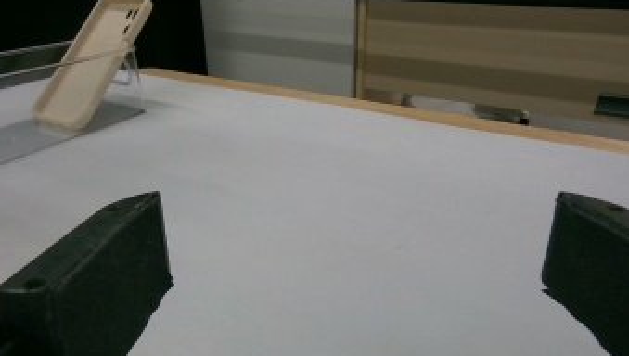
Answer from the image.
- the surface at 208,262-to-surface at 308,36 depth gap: 1326 millimetres
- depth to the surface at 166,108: 477 millimetres
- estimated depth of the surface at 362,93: 1592 millimetres
